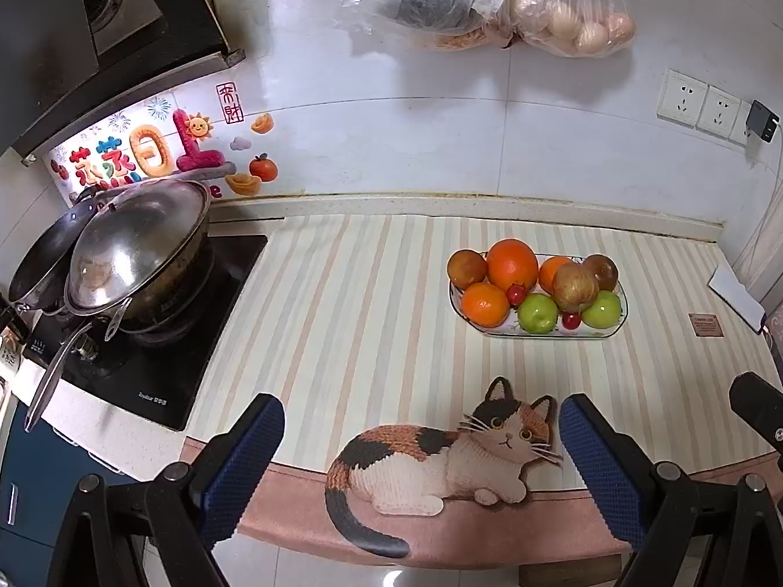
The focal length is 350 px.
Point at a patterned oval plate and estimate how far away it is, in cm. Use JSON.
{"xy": [508, 329], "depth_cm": 48.4}
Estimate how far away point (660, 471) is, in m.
0.066
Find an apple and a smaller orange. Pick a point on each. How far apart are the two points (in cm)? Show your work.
Apple: pixel (537, 313), depth ≈ 44.3 cm
Smaller orange: pixel (486, 305), depth ≈ 45.5 cm
Offset across the image ≈ 6.7 cm
Depth offset = 45.5 - 44.3 = 1.2 cm
Distance = sqrt(offset across the image^2 + depth offset^2) = sqrt(6.7^2 + 1.2^2) = 6.8 cm
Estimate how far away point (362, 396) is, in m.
0.440
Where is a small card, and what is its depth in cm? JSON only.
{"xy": [707, 326], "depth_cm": 47.2}
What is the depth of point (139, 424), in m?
0.396
